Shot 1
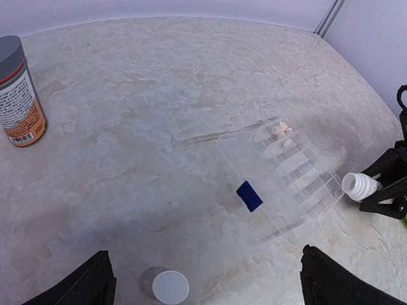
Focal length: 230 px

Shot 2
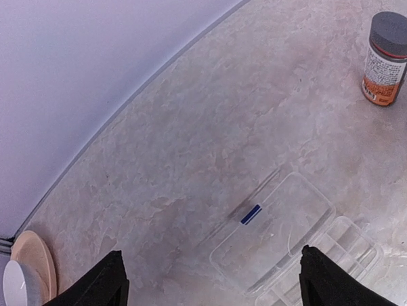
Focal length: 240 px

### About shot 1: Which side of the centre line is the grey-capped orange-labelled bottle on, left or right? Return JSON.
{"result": "left"}

